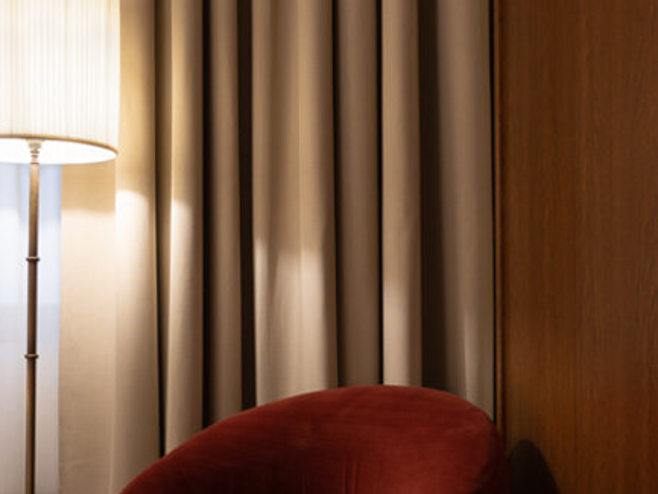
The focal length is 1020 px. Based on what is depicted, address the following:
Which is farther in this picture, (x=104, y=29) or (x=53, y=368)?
(x=53, y=368)

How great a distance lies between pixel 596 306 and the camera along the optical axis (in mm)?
1646

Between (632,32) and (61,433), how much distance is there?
5.21 feet

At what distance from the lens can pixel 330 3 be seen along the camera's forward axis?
98.6 inches

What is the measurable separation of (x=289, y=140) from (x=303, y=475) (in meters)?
0.85

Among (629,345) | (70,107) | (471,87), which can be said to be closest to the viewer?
(629,345)

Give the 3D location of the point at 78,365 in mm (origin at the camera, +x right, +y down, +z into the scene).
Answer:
(-615, 290, 2435)

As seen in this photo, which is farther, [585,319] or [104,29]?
[104,29]

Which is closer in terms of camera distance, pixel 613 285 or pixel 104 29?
pixel 613 285

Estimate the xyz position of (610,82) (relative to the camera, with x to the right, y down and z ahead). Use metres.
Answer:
(0.43, -0.25, 1.62)

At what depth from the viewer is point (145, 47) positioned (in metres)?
2.49

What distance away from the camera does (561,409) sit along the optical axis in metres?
1.83

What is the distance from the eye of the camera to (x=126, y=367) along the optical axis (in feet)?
7.81

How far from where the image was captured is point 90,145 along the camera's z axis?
2.14m

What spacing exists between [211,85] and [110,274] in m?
0.52

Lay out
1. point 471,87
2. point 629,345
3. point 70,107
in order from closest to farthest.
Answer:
point 629,345, point 70,107, point 471,87

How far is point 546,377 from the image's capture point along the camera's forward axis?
196 centimetres

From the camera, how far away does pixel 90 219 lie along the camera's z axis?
2478 millimetres

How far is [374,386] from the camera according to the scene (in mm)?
2141

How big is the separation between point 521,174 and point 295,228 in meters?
0.56

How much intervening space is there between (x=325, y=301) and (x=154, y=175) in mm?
515

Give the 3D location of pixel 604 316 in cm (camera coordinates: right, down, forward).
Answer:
(43, 11, 161)

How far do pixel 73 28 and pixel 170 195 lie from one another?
0.51m
